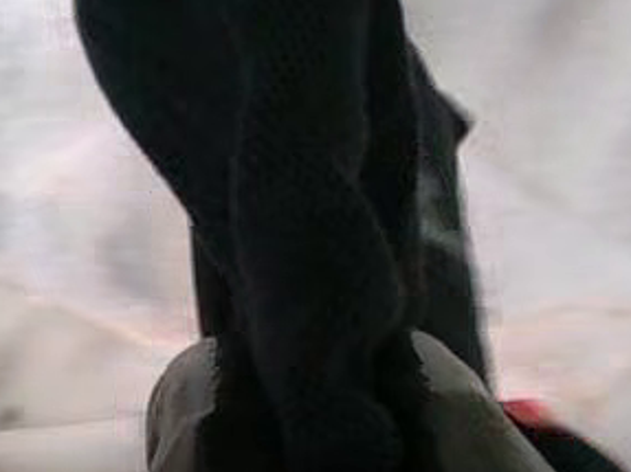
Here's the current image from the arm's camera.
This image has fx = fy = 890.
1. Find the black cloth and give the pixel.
275,200
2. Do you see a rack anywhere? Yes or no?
No
